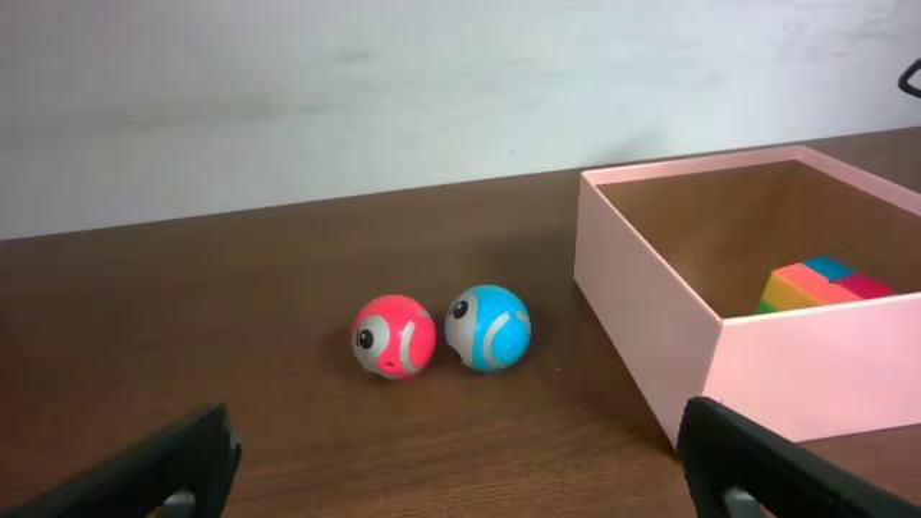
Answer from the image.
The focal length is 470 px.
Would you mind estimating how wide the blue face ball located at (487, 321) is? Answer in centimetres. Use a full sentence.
The physical width of the blue face ball located at (487, 321) comes out to 5.3 cm.
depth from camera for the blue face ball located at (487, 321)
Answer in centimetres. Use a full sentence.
The camera sees the blue face ball located at (487, 321) at a depth of 30.2 cm.
